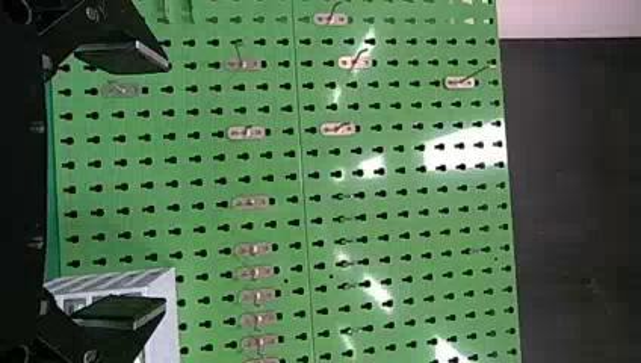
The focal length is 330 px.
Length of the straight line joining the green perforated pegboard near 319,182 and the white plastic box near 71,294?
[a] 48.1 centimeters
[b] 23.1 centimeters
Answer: a
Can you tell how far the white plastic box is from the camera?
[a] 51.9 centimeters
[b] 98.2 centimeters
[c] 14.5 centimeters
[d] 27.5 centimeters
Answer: a
